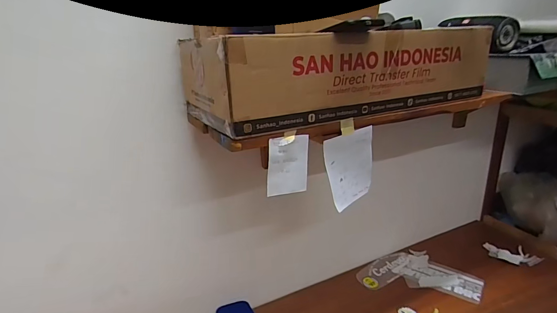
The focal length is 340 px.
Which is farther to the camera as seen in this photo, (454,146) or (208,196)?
(454,146)

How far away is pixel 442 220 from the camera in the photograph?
1.40 m

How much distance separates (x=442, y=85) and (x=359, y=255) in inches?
35.73

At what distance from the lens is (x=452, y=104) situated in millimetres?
757

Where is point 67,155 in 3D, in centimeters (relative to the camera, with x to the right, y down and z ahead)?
(-51.9, -0.2, 84.5)

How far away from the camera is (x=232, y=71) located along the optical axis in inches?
19.99

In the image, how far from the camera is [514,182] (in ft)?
4.49

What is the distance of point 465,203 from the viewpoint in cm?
142.6

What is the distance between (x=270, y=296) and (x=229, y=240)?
225mm

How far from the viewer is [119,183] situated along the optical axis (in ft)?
3.02

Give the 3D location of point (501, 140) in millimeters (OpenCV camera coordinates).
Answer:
(901, -65, 1387)

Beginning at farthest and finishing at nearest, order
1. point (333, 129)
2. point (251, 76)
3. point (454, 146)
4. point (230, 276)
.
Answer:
point (454, 146) > point (230, 276) > point (333, 129) > point (251, 76)

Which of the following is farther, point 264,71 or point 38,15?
point 38,15

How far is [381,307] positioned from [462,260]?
0.44 metres

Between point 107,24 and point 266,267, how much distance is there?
79.8cm

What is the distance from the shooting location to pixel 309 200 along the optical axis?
1.07 metres

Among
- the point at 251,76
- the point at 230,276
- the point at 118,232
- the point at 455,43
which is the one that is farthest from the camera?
the point at 230,276

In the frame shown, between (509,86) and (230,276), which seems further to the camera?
(230,276)

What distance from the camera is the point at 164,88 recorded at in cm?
88.8

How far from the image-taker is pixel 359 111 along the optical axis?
2.098ft

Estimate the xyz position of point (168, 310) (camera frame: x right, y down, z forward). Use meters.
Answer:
(-0.317, 0.443, 0.986)

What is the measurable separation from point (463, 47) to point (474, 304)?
2.632 feet

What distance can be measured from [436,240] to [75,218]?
1.26 meters
